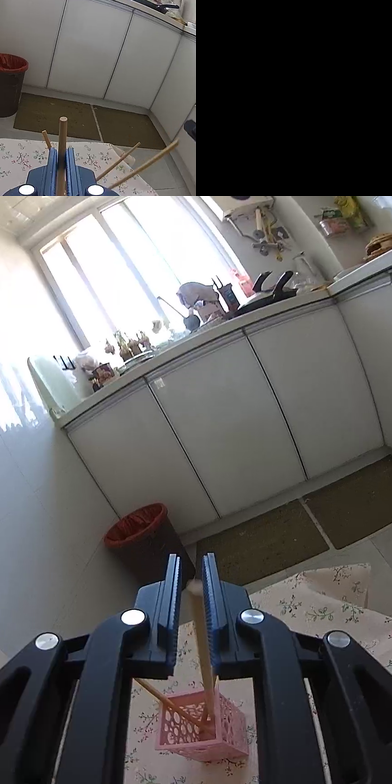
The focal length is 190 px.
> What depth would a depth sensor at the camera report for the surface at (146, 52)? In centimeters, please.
119.5
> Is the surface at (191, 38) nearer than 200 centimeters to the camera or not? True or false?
true
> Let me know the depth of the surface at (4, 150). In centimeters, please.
44.8
